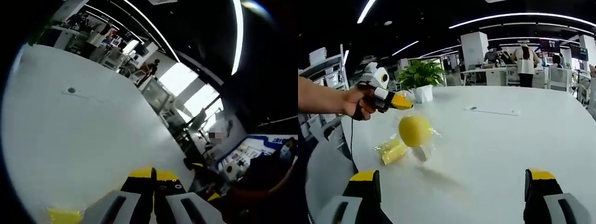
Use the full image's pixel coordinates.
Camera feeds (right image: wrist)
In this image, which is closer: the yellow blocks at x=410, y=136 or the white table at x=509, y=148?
yellow blocks

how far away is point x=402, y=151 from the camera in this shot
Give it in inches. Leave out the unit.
14.7

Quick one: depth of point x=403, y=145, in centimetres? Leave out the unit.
38.0

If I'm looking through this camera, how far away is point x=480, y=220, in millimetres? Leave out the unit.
150

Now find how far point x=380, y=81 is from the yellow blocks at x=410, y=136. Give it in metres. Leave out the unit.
0.184

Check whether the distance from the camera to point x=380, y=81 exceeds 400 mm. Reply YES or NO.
NO

